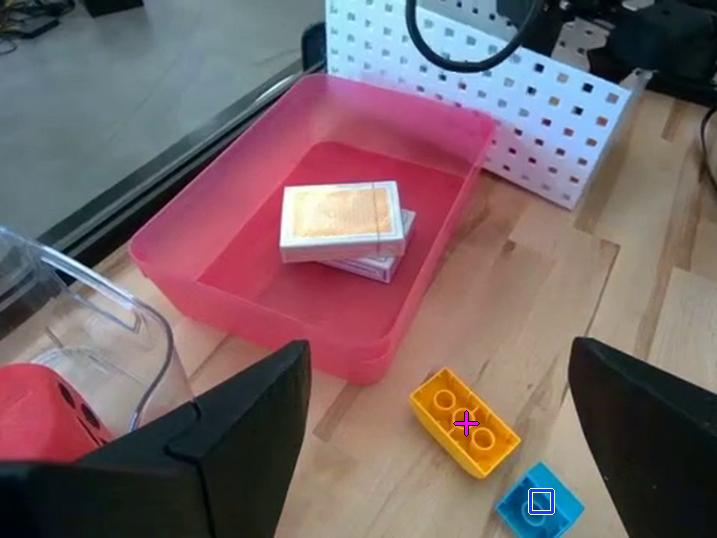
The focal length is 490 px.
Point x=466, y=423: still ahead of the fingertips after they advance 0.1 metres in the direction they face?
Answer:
Yes.
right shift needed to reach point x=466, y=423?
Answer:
Yes.
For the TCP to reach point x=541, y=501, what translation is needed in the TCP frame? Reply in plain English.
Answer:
0.06 metres right, 0.14 metres down and 0.10 metres forward from the fingertips.
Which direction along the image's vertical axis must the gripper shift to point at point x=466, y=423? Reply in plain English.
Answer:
It's down.
